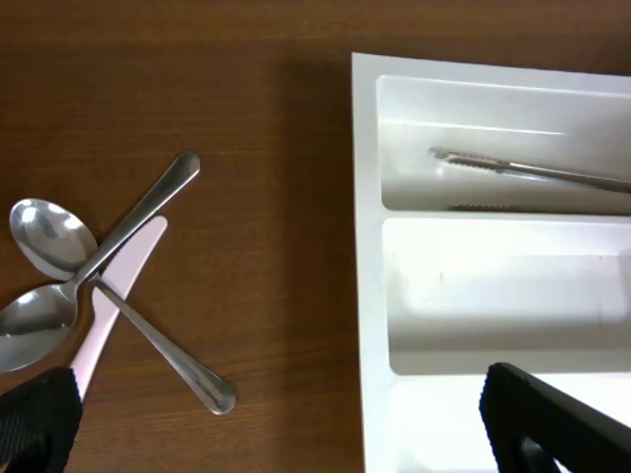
> Should you shift left or right to be lined up with the metal utensil at (33,323)?
A) right
B) left
B
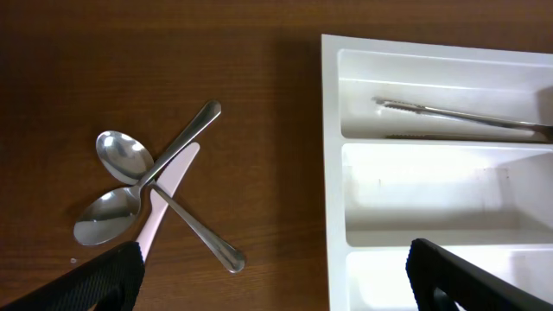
> Should you shift left or right to be lined up with the thin metal handle at (229,256)?
A) left
B) right
A
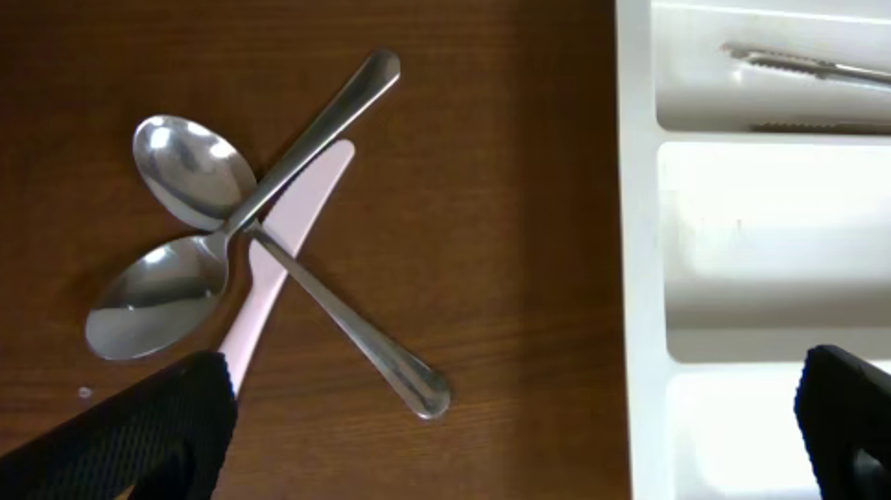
> Should you shift left or right to be lined up with the pale pink utensil?
A) left
B) right
A
